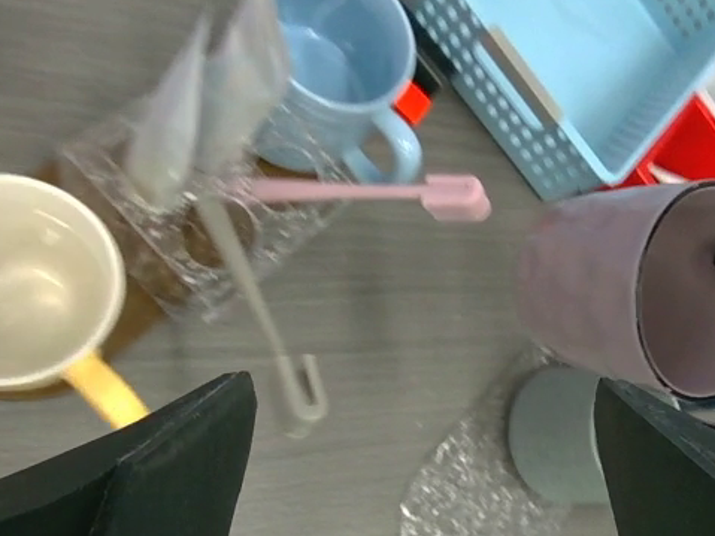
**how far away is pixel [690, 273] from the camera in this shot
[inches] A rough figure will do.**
approximately 11 inches

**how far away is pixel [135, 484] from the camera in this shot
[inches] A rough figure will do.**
approximately 4 inches

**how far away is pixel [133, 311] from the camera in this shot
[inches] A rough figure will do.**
approximately 15 inches

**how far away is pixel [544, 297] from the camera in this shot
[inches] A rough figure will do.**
approximately 11 inches

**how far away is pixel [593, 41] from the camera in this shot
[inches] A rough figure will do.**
approximately 24 inches

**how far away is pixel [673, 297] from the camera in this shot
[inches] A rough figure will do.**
approximately 11 inches

